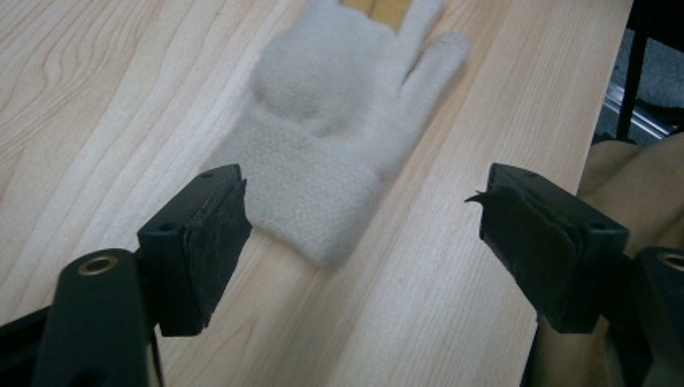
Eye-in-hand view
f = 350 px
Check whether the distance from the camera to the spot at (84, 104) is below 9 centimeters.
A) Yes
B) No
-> B
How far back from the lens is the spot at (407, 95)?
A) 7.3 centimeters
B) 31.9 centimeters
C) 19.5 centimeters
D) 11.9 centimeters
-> C
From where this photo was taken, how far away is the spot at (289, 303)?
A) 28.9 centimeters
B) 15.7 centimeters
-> B
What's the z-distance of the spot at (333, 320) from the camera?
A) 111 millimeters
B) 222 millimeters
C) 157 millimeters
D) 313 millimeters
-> C
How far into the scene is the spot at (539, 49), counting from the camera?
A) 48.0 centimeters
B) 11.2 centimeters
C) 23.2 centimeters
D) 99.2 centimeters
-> C
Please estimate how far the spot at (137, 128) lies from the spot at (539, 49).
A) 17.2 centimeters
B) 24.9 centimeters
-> B
